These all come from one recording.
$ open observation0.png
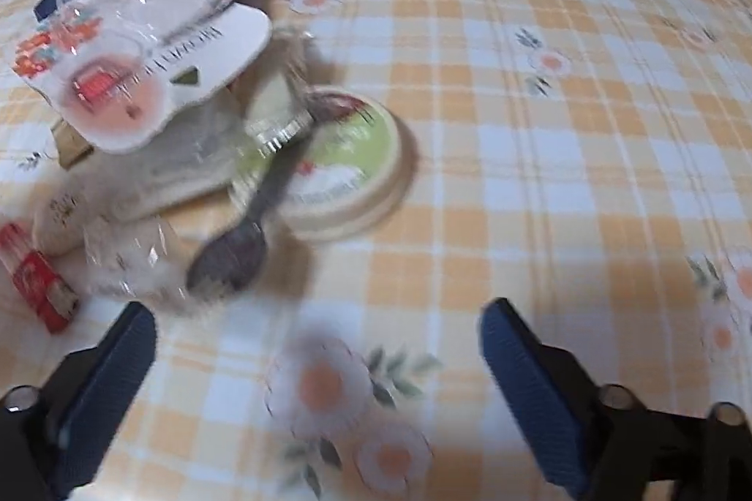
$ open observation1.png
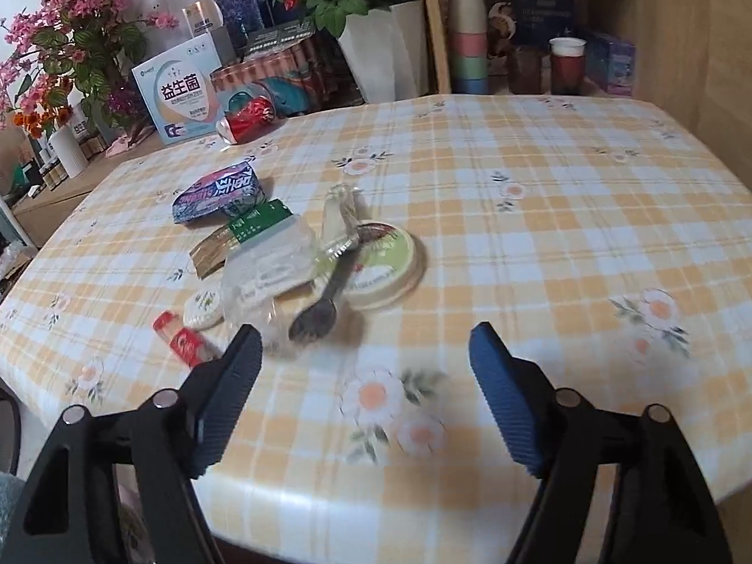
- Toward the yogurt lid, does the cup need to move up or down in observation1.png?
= down
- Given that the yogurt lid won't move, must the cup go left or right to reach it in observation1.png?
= left
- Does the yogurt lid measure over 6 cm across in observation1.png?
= No
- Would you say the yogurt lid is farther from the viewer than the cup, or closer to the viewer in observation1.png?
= closer
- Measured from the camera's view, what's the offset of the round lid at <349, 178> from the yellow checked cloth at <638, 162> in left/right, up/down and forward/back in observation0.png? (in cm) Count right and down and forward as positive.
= [-16, 1, 0]
